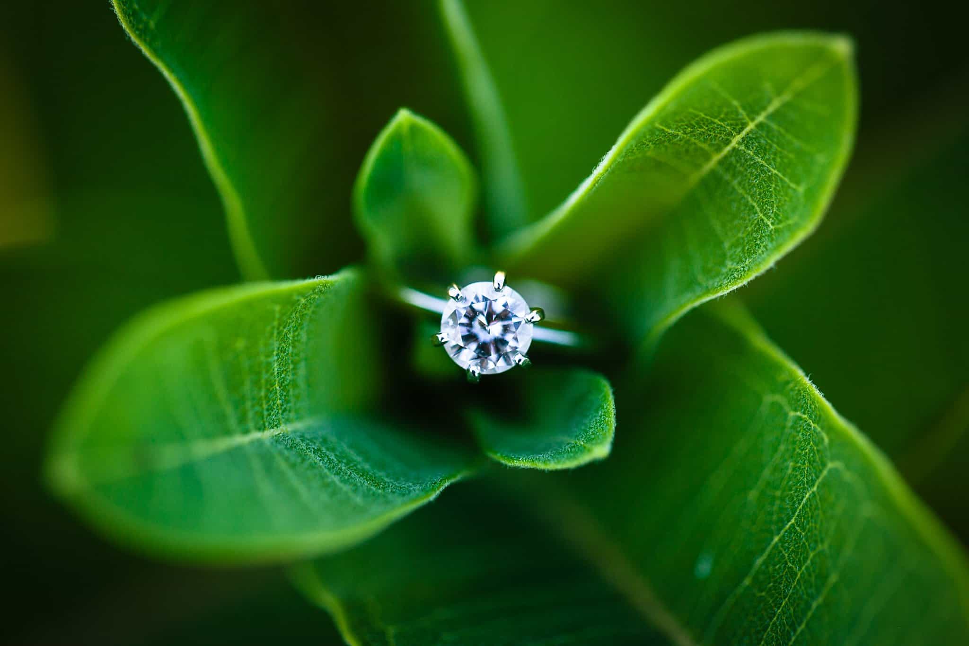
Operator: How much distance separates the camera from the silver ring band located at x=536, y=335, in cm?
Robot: Approx. 9 cm.
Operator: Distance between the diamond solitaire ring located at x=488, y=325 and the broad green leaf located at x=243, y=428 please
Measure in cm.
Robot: Approx. 2 cm.
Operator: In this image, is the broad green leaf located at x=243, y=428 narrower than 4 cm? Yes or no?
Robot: Yes.
